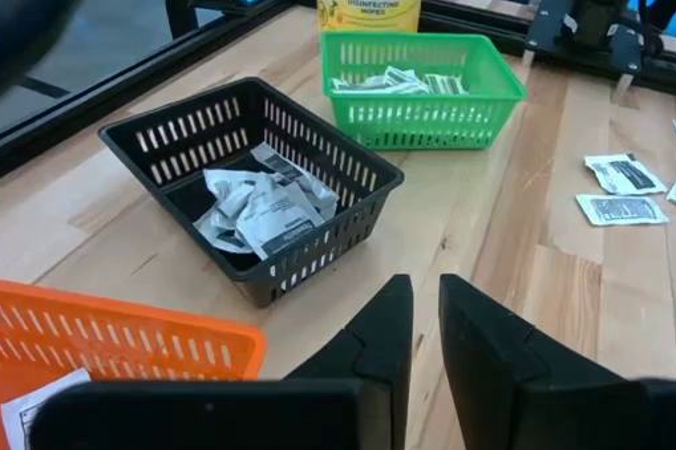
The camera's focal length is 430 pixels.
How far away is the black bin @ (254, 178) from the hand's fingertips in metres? 0.203
